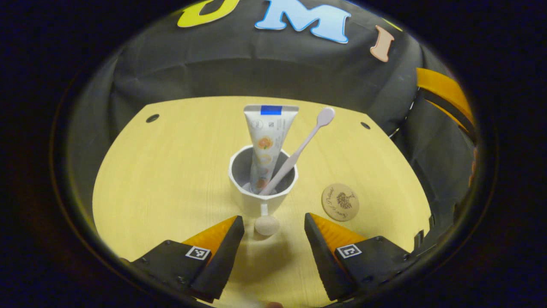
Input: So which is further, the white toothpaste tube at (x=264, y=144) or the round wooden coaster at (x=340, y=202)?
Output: The round wooden coaster.
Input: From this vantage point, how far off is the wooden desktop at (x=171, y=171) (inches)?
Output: Looks like 9.4 in.
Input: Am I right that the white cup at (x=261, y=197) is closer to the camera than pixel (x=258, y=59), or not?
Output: yes
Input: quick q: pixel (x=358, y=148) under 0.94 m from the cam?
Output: yes
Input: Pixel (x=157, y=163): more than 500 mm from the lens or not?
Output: no
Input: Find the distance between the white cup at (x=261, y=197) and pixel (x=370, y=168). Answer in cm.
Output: My estimate is 40.0 cm.
